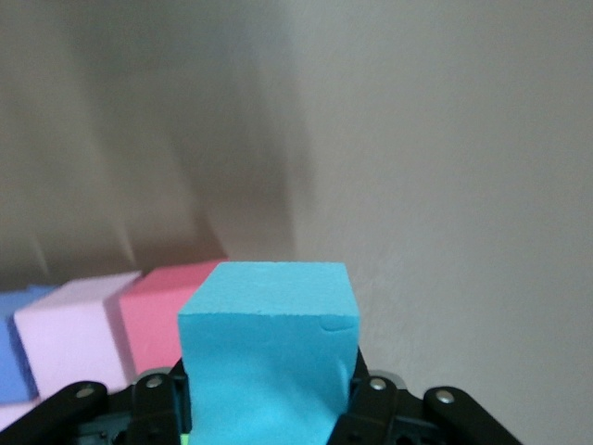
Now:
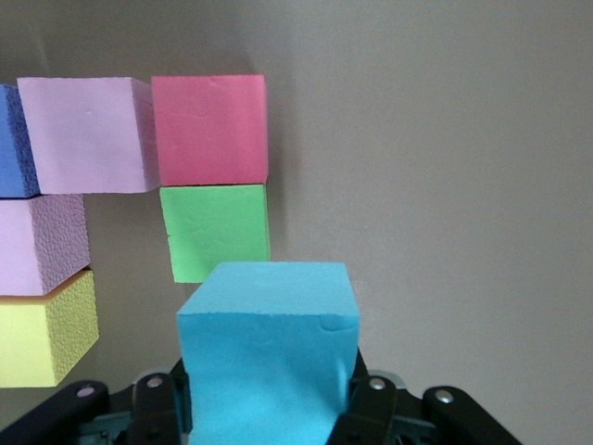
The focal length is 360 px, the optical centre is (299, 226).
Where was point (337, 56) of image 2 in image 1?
[287, 225]
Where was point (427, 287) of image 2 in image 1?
hidden
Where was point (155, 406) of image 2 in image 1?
on the gripper
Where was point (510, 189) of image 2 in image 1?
[474, 317]
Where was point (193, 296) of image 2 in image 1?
moved
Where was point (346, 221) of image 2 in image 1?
hidden
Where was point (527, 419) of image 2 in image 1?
out of view
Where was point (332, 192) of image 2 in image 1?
hidden
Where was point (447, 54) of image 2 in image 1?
[389, 209]
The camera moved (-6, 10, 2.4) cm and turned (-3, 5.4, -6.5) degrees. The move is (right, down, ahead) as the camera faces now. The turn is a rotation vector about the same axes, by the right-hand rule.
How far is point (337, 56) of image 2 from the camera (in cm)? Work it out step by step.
In image 1: (287, 225)
Lens distortion: small
Corrected for the turn = (287, 225) rotated by (3, -5.4, 6.5) degrees = (254, 203)
Shift in y = 203 - 56 = 147 px
Pixels from centre = 203 - 226 = -23 px
Depth = (focal length × move down - pixels from centre × move ahead) / shift = (360 × 10 - (-23) × 2.4) / 147 = (3600 - (-55.2)) / 147 = 3655.2 / 147 = 24.9 cm
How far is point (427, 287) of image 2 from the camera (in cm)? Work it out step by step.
In image 1: hidden, so can't triangulate
Depth ≈ 29.6 cm
